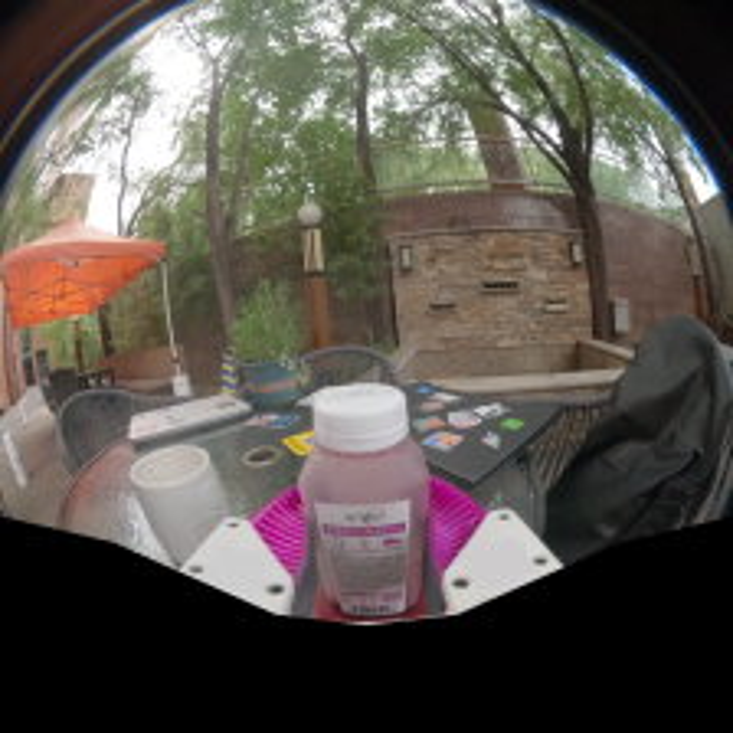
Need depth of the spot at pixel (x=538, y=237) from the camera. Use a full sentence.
The range from the camera to the spot at pixel (x=538, y=237) is 106.2 in.
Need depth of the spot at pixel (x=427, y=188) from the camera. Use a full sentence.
The range from the camera to the spot at pixel (x=427, y=188) is 117.3 in.
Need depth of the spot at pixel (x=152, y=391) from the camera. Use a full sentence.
The range from the camera to the spot at pixel (x=152, y=391) is 136.5 in.
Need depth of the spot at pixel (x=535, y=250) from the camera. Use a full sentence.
The range from the camera to the spot at pixel (x=535, y=250) is 108.1 in.
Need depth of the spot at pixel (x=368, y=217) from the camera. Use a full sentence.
The range from the camera to the spot at pixel (x=368, y=217) is 104.7 in.
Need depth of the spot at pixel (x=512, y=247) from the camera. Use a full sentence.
The range from the camera to the spot at pixel (x=512, y=247) is 111.4 in.
